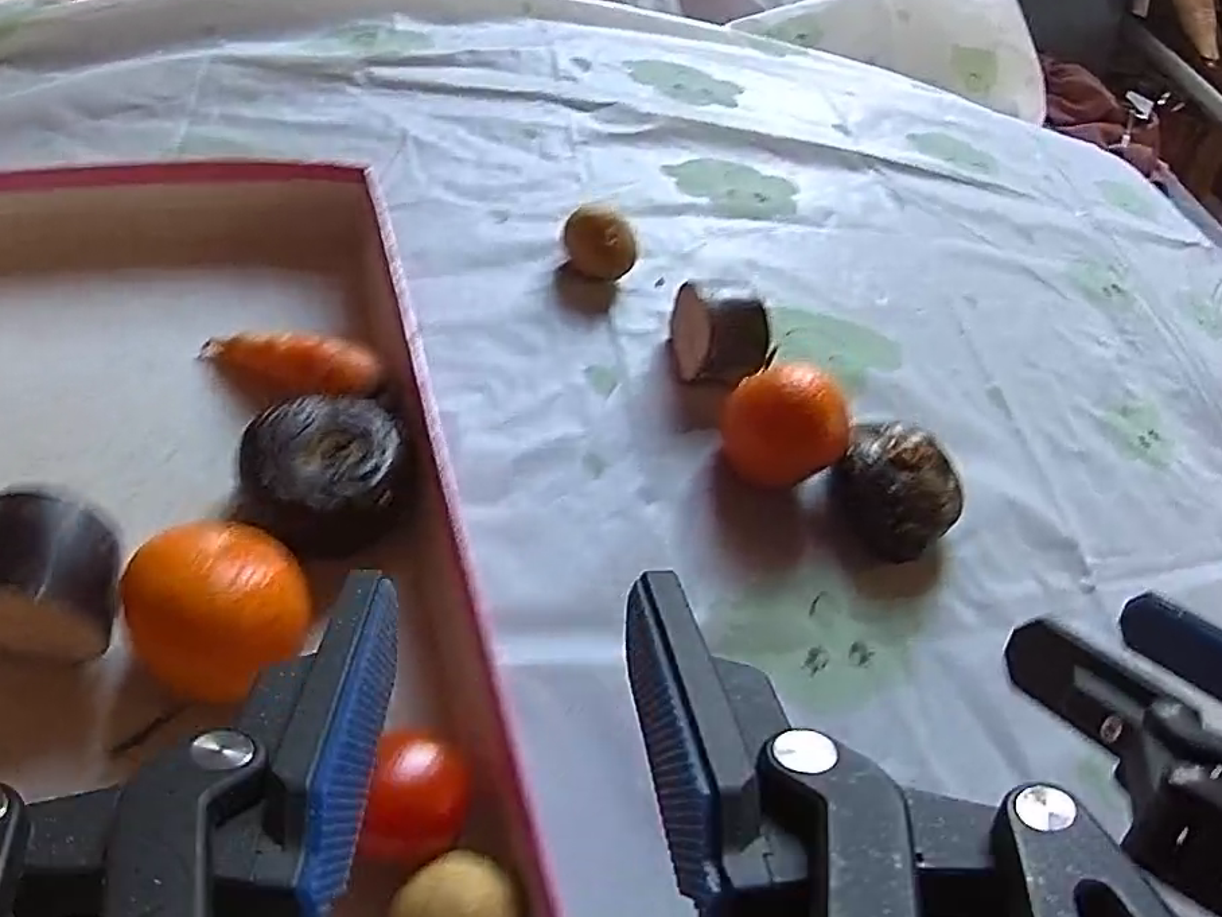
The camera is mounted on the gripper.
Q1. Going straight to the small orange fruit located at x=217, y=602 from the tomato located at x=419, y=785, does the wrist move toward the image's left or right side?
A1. left

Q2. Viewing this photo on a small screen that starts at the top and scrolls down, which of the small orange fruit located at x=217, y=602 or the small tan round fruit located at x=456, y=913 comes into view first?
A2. the small orange fruit

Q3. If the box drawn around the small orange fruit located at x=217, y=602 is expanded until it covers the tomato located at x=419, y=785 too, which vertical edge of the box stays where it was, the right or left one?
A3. left

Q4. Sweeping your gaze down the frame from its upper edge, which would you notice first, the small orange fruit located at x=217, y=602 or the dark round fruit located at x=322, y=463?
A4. the dark round fruit

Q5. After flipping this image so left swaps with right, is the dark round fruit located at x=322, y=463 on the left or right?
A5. right

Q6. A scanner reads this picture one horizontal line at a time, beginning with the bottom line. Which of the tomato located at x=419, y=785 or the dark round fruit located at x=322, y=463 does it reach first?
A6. the tomato

